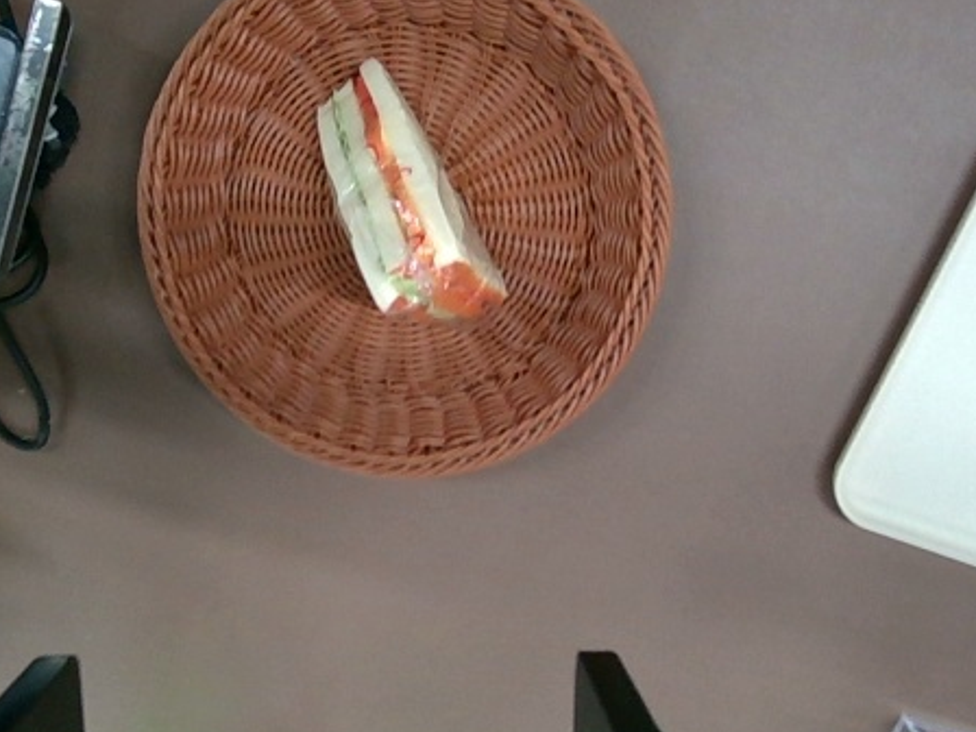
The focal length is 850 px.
Compute the lateral displacement of the round reddish-brown basket located at <543, 286> from the center of the fingertips.
[A] 3 inches to the left [B] 3 inches to the right
-> [B] 3 inches to the right
How far away is the sandwich located at <401, 199> from the hand's fingertips?
[A] 7 inches [B] 11 inches
-> [B] 11 inches
From the tips of the fingers, how far forward along the approach axis is the round reddish-brown basket located at <543, 286>?
[A] 3 inches [B] 30 inches [C] 7 inches [D] 14 inches
-> [D] 14 inches
